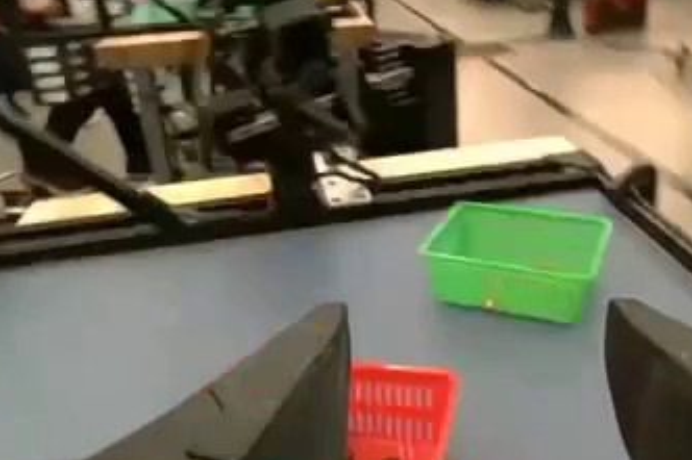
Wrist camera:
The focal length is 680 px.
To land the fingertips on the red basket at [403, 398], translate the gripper 1.4 centimetres left, 21.2 centimetres down and 29.4 centimetres forward.
